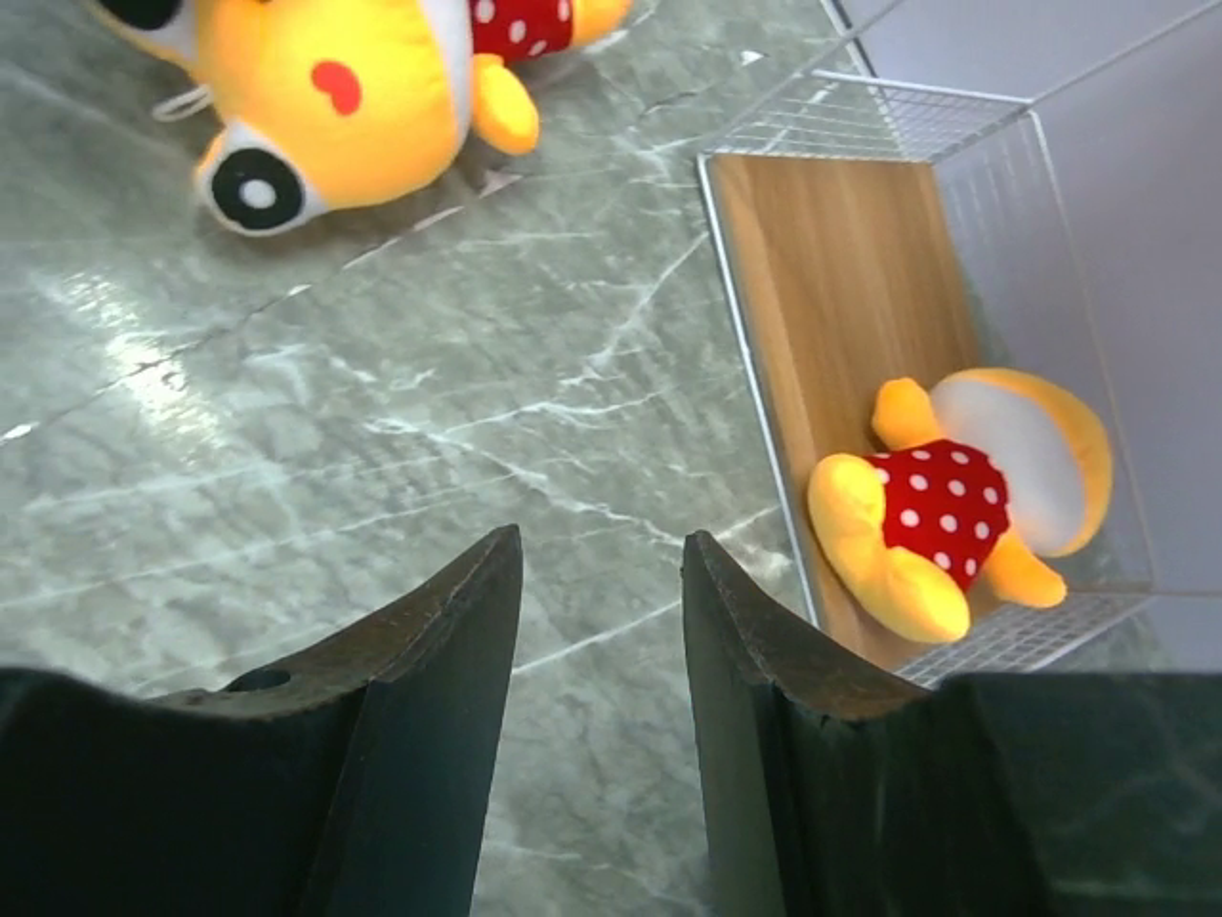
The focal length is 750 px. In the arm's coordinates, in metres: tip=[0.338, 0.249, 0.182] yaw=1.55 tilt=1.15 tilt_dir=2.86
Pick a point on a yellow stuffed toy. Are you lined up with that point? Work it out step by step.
Yellow stuffed toy: pixel (990, 482)
Where the gripper would land if lowered straight down: (400, 578)
Error right in the picture ≈ 0.271 m
Error up in the picture ≈ 0.052 m
Picture right, in the arm's axes = (cos(yaw), sin(yaw)) = (cos(1.55), sin(1.55)) = (0.021, 1.000)
Picture up, in the arm's axes = (-sin(yaw), cos(yaw)) = (-1.000, 0.021)
Move = error right × picture right + error up × picture up = 0.271 × (0.021, 1.000) + 0.052 × (-1.000, 0.021) = (-0.046, 0.272) m
Target = tip + move = (0.338, 0.249) + (-0.046, 0.272) = (0.292, 0.521) m
Length of the move = √((-0.046)² + 0.272²) = 0.276 m
Lined up (within 0.02 m)? 0.276 ≥ 0.02, so no
